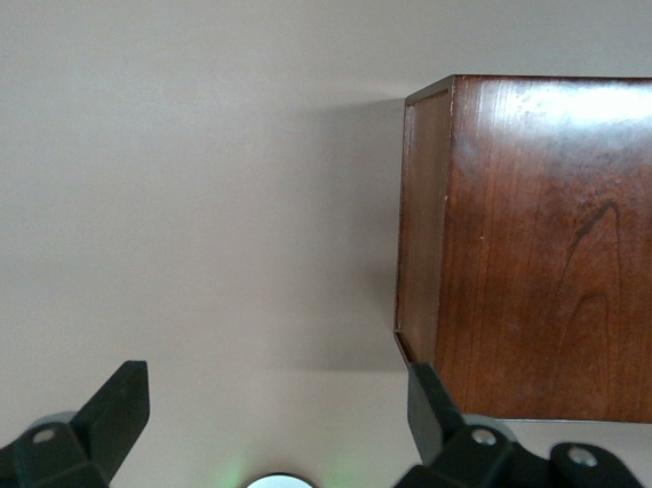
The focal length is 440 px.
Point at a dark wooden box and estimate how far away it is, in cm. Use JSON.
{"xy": [532, 287], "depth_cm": 43.1}
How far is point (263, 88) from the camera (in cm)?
61.1
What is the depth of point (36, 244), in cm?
65.2
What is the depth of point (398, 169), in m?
0.625
